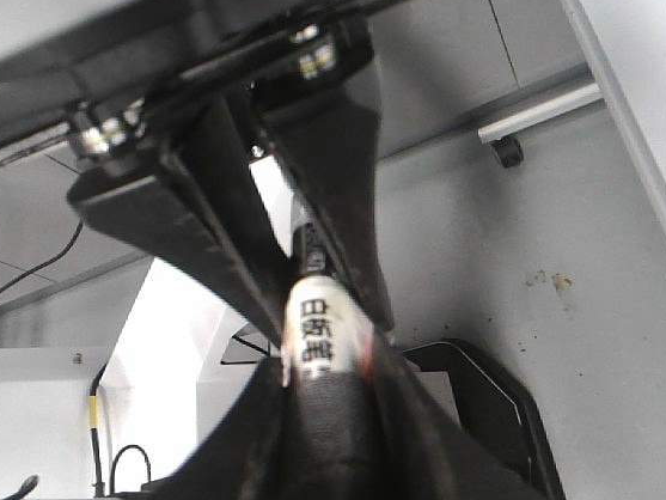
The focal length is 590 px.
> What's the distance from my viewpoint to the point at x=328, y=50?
4.2 in
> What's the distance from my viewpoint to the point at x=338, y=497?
2.9 in
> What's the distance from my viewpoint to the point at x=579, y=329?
40.9 in
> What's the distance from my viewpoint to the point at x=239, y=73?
4.1 in
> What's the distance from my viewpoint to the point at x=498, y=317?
43.7 in
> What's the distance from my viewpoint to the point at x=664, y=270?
39.9 in
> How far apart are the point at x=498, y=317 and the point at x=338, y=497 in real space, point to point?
42.7 in
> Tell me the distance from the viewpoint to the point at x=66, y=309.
61.6 in
